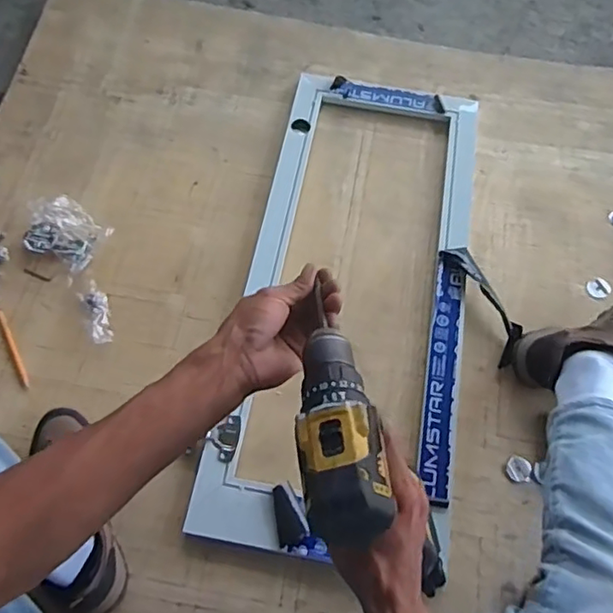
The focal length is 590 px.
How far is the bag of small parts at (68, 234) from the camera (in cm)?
92.5
